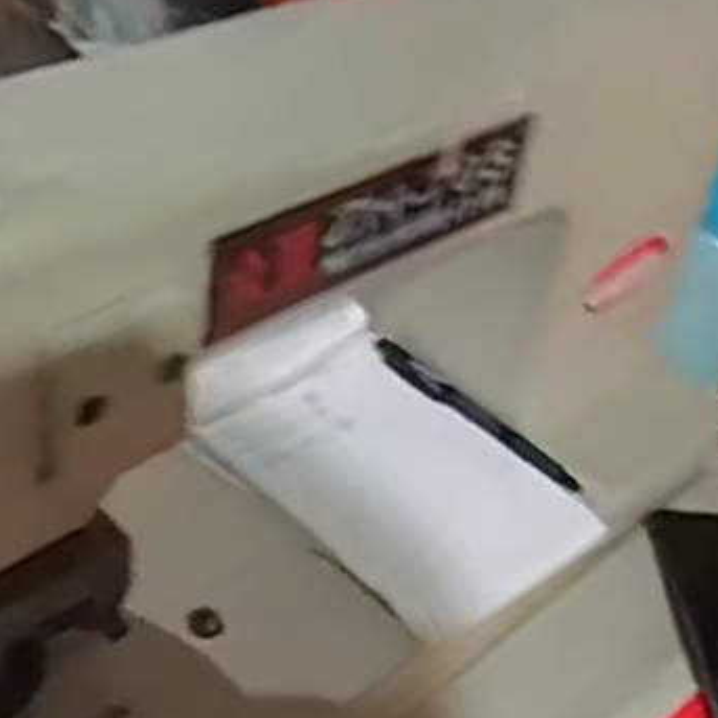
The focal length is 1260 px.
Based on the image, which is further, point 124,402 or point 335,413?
point 335,413

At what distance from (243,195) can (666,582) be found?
1.209ft

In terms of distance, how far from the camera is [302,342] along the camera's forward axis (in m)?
0.67

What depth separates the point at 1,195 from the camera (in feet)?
1.15

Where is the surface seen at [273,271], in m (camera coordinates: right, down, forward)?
(-0.029, -0.029, 0.425)

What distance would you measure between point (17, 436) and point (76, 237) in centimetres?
6.5

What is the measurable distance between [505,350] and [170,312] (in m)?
0.28

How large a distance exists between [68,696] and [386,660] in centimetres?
13.5

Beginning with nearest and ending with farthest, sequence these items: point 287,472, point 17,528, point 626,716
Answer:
1. point 17,528
2. point 287,472
3. point 626,716

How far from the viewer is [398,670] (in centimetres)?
53.7

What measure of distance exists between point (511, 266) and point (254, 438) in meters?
0.15

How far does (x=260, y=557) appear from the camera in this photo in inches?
22.64

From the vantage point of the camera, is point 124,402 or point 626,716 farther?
point 626,716

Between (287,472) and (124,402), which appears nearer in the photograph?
(124,402)

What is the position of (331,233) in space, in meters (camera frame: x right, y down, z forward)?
(-0.010, -0.044, 0.441)

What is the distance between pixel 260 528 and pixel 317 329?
0.462ft

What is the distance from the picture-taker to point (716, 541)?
664 mm

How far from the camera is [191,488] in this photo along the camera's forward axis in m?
0.60

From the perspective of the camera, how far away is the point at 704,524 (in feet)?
2.21

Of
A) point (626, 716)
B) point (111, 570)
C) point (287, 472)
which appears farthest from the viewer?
point (626, 716)

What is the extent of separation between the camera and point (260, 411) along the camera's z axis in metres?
0.62

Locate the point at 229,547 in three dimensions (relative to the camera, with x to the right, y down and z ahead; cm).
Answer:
(-6.0, 8.7, 58.0)

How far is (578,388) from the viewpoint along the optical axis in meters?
0.64
